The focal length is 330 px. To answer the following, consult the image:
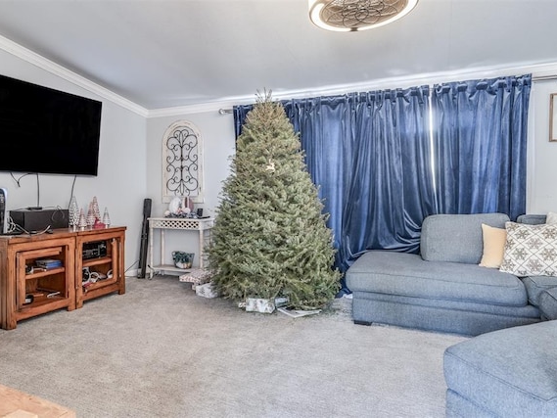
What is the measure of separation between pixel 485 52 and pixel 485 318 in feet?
7.03

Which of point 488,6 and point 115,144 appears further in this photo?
point 115,144

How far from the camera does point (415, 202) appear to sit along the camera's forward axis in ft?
10.7

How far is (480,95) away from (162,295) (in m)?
3.63

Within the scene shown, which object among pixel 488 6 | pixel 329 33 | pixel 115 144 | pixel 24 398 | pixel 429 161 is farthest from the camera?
pixel 115 144

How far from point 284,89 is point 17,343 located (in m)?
3.22

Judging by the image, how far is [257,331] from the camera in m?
2.51

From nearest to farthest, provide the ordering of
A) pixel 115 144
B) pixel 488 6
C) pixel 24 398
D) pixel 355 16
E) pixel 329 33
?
1. pixel 24 398
2. pixel 355 16
3. pixel 488 6
4. pixel 329 33
5. pixel 115 144

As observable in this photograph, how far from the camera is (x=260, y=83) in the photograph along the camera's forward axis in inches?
140

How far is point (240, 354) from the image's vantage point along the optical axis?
2125 millimetres

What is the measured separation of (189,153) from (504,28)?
3476mm

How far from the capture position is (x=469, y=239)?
278 cm

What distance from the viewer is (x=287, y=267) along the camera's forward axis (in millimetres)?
2823

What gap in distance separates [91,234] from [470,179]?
3547 mm

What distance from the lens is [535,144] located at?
9.82ft

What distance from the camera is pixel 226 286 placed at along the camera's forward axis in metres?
2.97

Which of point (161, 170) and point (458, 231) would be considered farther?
point (161, 170)

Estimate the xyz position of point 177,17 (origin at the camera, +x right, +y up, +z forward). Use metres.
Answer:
(-0.70, 1.34, 2.36)

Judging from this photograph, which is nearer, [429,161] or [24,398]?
[24,398]

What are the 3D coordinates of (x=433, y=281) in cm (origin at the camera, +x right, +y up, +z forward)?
(110, -52, 236)

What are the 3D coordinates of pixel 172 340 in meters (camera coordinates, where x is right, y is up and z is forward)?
(-0.73, -0.91, 2.35)

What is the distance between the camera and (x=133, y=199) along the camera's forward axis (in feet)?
14.3

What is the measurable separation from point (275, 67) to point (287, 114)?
2.16 ft
